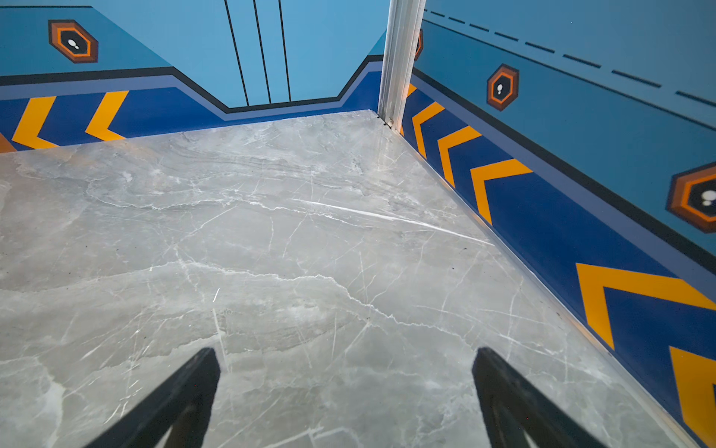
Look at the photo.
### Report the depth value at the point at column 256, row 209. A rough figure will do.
Approximately 0.29 meters

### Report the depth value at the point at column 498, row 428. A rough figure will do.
Approximately 0.08 meters

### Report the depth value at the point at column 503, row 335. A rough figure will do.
Approximately 0.21 meters

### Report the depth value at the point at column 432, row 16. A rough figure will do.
Approximately 0.38 meters

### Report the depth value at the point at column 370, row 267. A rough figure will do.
Approximately 0.24 meters

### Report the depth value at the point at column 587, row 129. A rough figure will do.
Approximately 0.23 meters

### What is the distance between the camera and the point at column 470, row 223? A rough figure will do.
Approximately 0.29 meters

